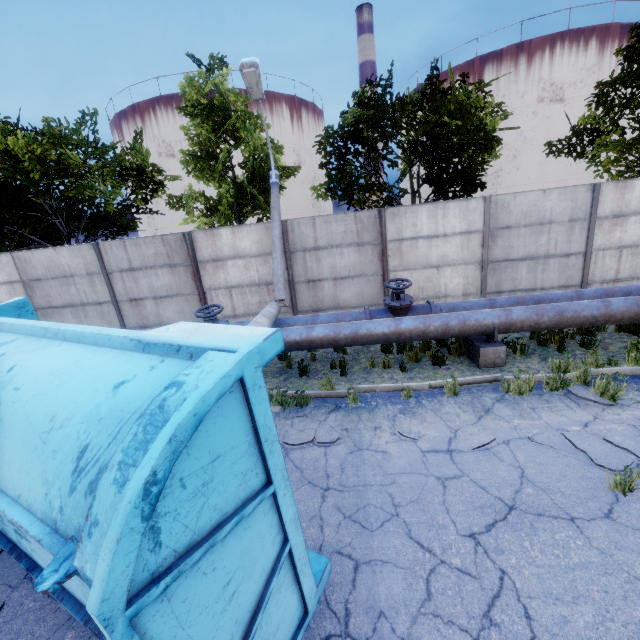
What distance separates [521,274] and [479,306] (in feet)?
9.52

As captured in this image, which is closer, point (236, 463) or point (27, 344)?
point (236, 463)

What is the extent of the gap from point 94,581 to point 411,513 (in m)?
3.59

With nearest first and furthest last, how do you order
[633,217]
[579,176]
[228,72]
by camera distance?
[633,217] → [228,72] → [579,176]

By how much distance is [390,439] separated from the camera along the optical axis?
5340mm

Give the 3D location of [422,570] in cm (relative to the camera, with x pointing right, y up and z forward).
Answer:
(107, -262, 335)

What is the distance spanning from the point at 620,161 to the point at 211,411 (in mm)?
15805

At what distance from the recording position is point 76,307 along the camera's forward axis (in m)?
10.5

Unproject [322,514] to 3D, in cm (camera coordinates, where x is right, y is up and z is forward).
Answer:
(3, -250, 412)

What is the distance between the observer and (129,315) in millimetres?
10539

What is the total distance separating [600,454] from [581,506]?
111 centimetres

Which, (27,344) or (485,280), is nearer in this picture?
(27,344)

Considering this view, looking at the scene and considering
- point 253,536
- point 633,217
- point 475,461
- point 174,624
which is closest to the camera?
point 174,624

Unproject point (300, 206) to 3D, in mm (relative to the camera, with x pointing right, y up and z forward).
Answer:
(-4681, 27244, 76812)

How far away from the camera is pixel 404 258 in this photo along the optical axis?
9.56m

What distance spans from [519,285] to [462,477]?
7.35 meters

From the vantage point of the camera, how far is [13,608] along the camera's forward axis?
3373mm

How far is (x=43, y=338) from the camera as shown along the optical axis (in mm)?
3494

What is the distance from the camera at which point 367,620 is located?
2986 mm

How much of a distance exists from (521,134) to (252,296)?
250 ft

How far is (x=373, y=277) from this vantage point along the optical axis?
32.2ft

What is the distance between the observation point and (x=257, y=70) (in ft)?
25.1

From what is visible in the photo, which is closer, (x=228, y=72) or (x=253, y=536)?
(x=253, y=536)
